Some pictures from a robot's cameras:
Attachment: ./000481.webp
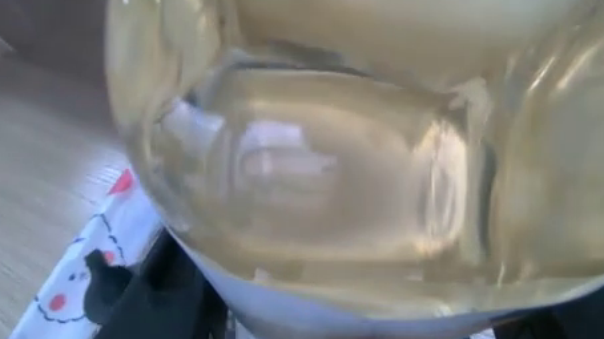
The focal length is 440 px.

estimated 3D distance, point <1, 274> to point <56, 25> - 37.5 centimetres
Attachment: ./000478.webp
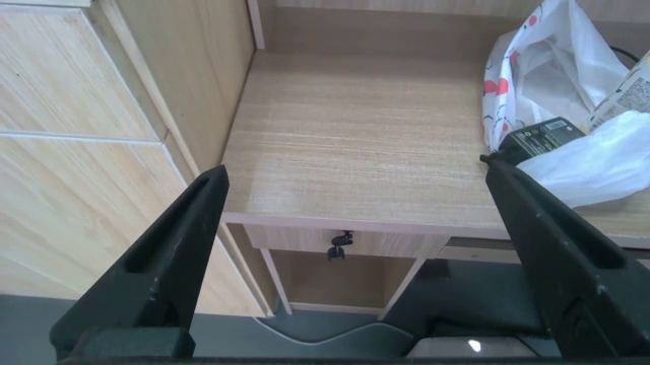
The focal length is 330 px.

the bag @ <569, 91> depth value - 51.5 centimetres
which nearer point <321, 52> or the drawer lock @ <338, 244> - the drawer lock @ <338, 244>
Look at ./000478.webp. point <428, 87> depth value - 52.7 centimetres
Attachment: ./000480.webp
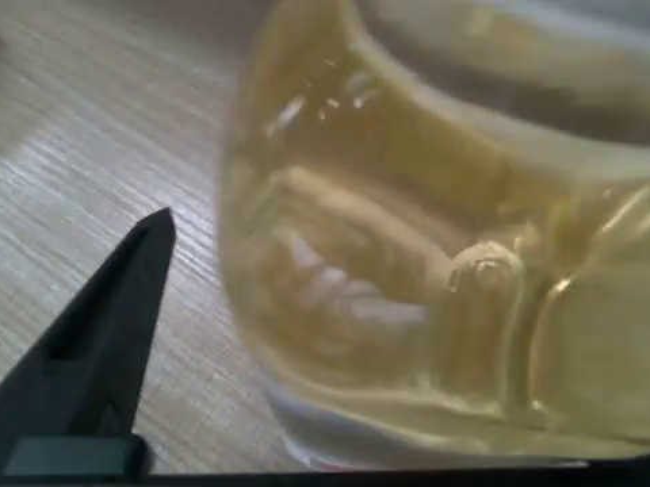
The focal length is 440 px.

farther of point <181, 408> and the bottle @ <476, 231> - the bottle @ <476, 231>
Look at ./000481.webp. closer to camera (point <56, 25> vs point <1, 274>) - point <1, 274>
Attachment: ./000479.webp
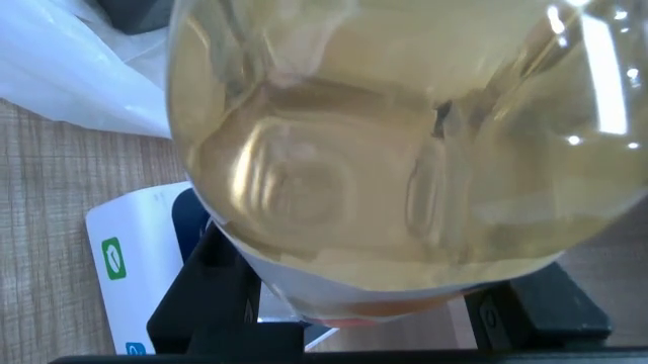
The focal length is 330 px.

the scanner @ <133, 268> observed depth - 12.9 centimetres
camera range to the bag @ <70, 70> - 11.8 centimetres
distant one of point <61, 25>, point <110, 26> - point <110, 26>
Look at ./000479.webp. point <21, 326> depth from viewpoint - 12.9 centimetres
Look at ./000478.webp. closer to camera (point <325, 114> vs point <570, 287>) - point <570, 287>
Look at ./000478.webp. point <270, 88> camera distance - 51.2 centimetres
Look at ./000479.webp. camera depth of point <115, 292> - 13.7 centimetres
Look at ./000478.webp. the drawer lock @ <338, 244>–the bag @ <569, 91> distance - 43.5 centimetres
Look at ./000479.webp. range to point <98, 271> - 14.3 centimetres
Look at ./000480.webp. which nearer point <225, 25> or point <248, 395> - point <248, 395>
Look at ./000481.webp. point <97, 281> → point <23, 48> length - 50.2 centimetres
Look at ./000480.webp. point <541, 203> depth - 19.8 centimetres
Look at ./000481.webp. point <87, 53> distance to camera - 56.5 centimetres
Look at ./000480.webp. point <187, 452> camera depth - 15.3 centimetres
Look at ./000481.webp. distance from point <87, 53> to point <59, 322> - 38.8 centimetres
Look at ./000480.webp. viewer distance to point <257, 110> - 21.5 centimetres
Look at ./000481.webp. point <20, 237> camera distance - 41.7 centimetres
